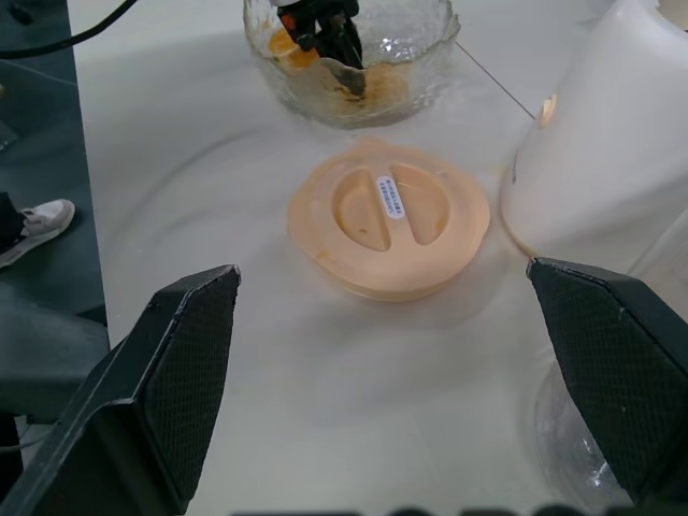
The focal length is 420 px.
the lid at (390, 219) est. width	12.5 cm.
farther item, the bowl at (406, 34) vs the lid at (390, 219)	The bowl.
